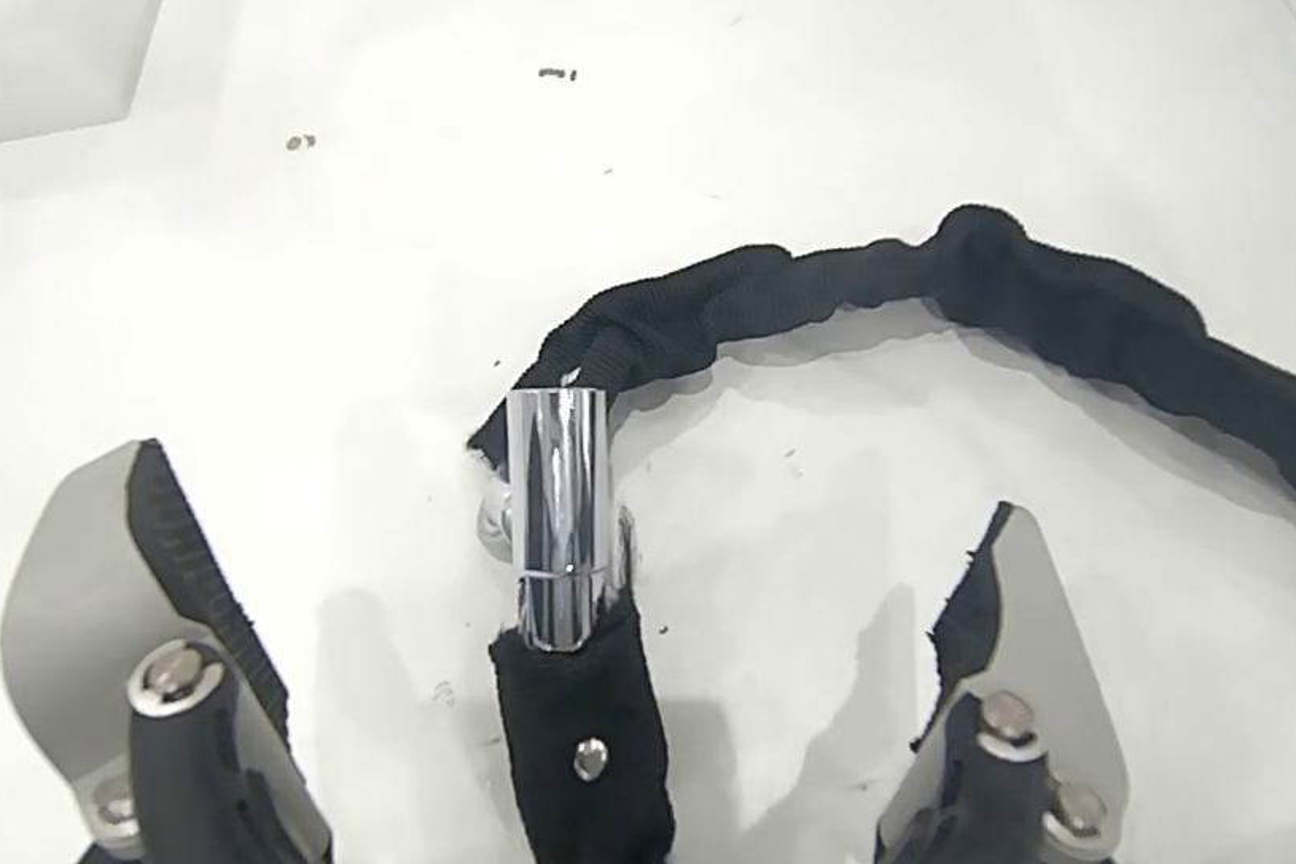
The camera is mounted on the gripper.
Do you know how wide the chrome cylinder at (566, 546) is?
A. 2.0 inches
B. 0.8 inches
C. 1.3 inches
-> B
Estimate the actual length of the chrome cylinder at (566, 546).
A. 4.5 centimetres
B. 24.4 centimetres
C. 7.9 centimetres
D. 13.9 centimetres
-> A
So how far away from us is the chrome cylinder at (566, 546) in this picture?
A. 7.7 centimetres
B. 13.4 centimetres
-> B
